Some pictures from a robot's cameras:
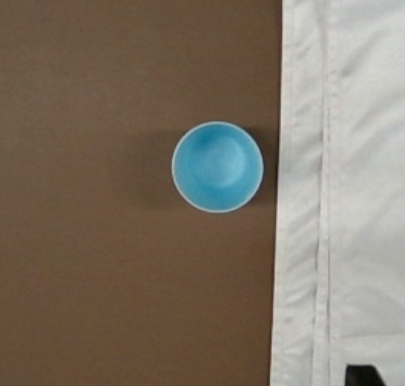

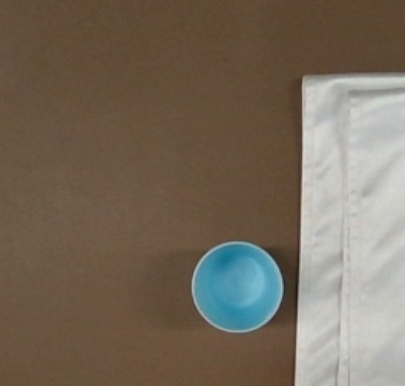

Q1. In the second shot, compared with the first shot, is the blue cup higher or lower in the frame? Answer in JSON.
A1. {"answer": "lower"}

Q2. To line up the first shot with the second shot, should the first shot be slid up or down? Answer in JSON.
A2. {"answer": "down"}

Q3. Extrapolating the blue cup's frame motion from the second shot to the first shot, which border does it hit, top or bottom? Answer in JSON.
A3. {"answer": "top"}

